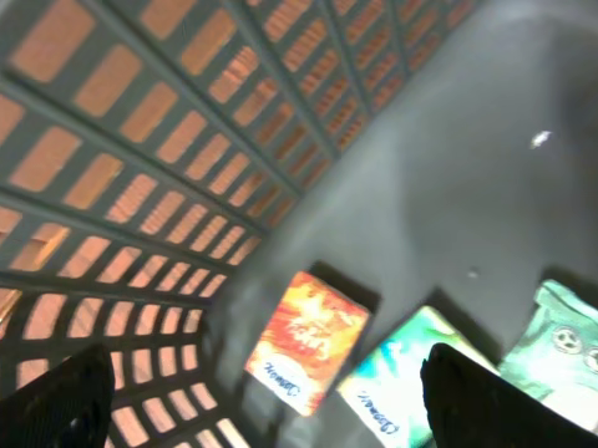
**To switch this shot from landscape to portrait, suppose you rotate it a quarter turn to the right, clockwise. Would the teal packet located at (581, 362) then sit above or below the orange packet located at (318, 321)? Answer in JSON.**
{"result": "below"}

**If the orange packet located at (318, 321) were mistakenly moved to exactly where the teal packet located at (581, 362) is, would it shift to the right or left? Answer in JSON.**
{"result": "right"}

